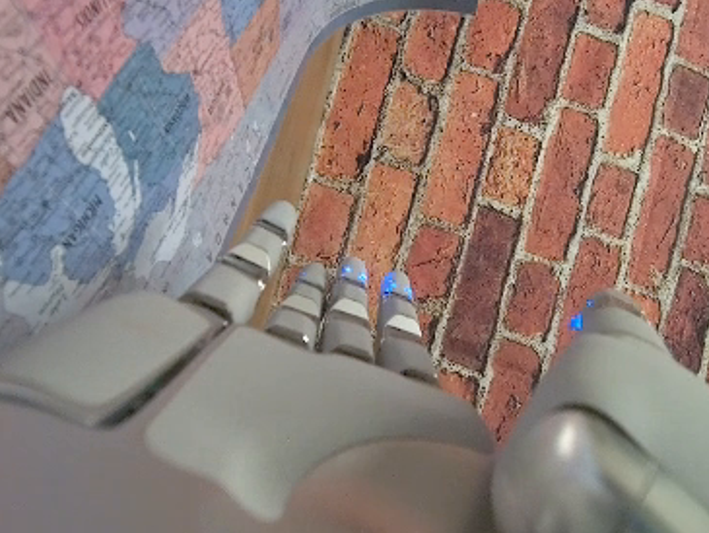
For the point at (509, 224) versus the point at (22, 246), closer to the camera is the point at (22, 246).
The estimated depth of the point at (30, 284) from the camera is 14.8 centimeters.
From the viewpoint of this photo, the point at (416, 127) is 53.0 centimeters away.
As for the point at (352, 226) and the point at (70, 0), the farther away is the point at (352, 226).
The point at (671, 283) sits 52.0 centimeters from the camera.
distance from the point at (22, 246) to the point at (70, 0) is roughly 6.8 centimeters
